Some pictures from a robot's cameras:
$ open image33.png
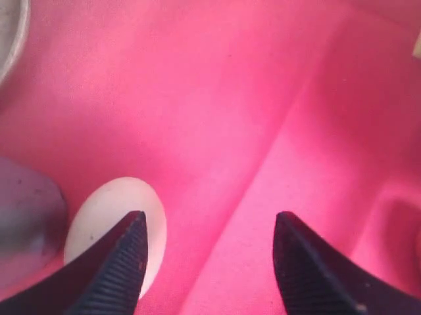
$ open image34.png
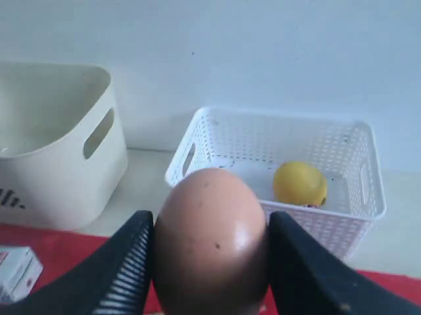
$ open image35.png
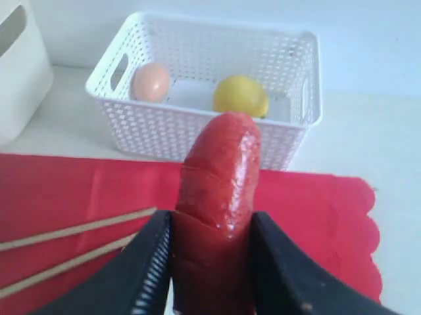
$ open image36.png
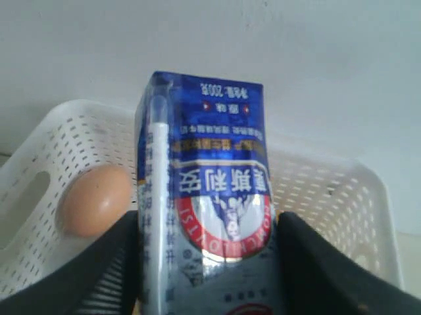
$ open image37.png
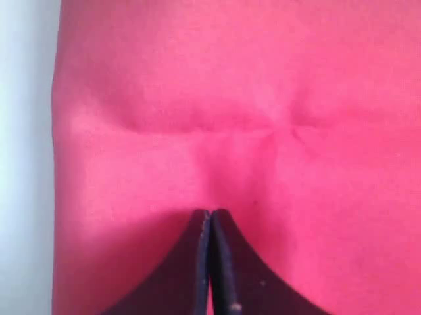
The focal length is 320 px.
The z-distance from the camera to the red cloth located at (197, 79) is 11 cm.
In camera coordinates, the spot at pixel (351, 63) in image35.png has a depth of 40 cm.
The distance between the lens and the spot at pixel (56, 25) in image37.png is 14 cm.
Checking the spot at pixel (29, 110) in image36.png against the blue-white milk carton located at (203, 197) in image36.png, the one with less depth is the blue-white milk carton located at (203, 197) in image36.png.
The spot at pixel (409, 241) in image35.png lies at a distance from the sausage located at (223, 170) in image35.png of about 29 cm.
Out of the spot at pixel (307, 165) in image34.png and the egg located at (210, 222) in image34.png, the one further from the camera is the spot at pixel (307, 165) in image34.png.
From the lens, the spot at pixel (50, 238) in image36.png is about 23 cm away.
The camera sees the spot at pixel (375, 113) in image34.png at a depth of 39 cm.
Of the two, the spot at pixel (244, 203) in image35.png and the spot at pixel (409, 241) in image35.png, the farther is the spot at pixel (409, 241) in image35.png.
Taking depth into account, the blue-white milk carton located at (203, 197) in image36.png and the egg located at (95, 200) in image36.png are 16 cm apart.
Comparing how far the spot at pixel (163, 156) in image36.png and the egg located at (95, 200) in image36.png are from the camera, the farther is the egg located at (95, 200) in image36.png.
